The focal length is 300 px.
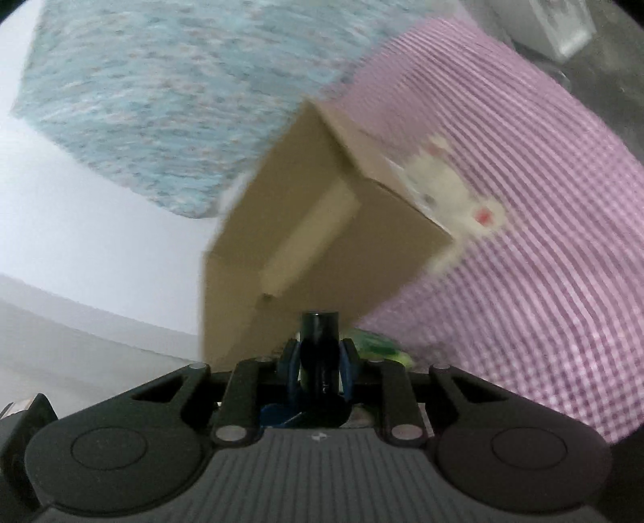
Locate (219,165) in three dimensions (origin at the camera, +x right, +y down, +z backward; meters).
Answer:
(-0.381, -0.419, -1.051)

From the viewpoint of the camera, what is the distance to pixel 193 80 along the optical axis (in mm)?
755

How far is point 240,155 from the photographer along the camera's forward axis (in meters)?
1.032

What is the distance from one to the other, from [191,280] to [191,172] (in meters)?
0.425

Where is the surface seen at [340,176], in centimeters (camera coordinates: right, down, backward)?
(2.7, -13.0, -37.9)

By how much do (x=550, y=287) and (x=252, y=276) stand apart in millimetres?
422

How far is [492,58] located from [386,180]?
0.697 ft

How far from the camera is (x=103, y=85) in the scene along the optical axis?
67.0 cm

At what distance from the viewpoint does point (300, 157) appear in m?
0.376

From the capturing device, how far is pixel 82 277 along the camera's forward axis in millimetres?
748

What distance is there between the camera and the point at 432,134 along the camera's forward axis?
0.888 feet

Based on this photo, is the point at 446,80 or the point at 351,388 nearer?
the point at 351,388

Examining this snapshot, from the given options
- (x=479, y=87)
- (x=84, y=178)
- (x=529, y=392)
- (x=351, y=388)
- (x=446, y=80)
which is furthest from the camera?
(x=84, y=178)

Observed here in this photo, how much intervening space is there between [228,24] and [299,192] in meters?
0.698

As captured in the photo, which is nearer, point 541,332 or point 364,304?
point 541,332

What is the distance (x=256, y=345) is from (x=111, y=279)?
2.671ft

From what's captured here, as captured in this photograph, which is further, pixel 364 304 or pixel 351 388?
pixel 364 304

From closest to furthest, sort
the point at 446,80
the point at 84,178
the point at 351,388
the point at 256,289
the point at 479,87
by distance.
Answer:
1. the point at 351,388
2. the point at 479,87
3. the point at 446,80
4. the point at 256,289
5. the point at 84,178

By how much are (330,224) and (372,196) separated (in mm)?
176

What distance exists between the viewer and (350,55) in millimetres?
753

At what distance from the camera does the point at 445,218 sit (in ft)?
0.766

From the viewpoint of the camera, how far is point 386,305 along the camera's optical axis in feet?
0.862

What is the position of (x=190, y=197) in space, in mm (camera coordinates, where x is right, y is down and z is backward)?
(-531, -319, -1128)
